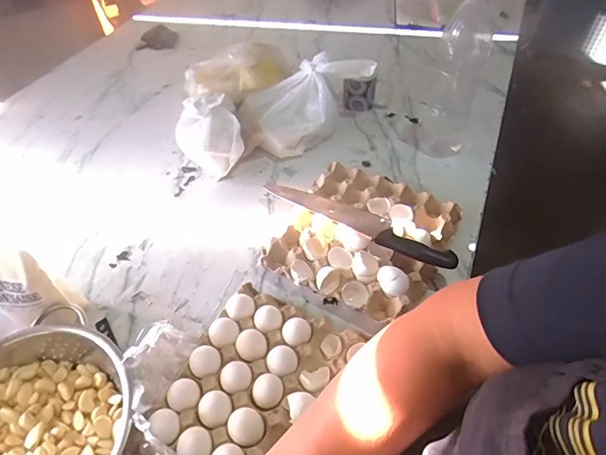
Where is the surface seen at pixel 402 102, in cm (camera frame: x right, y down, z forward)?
(23.9, -30.1, 100.9)

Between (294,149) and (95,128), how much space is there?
1.783 ft

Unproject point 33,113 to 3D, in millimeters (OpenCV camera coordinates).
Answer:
(-696, -294, 1078)

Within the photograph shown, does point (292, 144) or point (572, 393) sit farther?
point (292, 144)

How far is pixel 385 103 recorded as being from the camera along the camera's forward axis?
3.274 feet

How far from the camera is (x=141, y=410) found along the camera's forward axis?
0.48 metres

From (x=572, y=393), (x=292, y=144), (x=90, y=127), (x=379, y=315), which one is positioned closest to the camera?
(x=572, y=393)

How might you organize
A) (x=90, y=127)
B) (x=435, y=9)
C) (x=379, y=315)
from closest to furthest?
(x=379, y=315) < (x=90, y=127) < (x=435, y=9)

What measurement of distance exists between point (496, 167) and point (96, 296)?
6.392ft

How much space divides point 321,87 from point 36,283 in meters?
0.63

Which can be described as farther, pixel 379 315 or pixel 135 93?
pixel 135 93

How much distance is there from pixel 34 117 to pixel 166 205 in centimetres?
52.1

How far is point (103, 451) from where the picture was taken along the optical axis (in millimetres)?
514

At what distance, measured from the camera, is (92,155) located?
3.308 ft

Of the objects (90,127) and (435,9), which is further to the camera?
(435,9)

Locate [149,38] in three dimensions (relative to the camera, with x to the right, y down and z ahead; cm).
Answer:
(-48.1, -59.1, 131.0)

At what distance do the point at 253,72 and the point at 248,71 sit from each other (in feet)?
0.04

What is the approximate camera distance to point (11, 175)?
3.145 ft

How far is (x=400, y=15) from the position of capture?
4.225 feet

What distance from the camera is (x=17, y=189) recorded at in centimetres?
94.8

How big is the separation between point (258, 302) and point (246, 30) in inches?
37.40

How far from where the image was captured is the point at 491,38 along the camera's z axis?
3.561 ft

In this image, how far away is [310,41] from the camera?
47.31 inches
